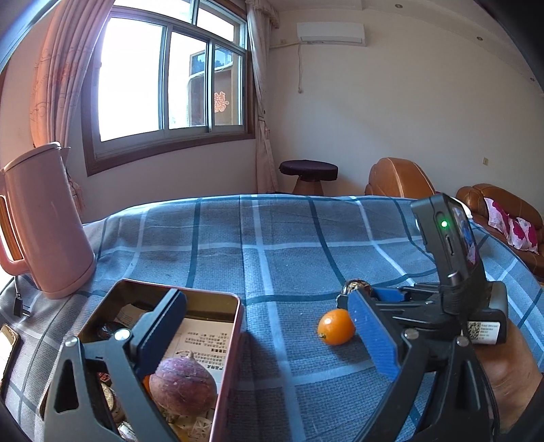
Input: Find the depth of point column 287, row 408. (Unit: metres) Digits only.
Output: 0.12
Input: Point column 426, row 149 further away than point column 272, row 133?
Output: no
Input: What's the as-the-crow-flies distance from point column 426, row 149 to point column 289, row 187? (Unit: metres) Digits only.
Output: 1.78
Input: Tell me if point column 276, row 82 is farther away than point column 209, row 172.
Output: yes
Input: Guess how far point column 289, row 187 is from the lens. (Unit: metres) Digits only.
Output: 2.46
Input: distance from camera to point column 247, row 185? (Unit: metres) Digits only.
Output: 2.28
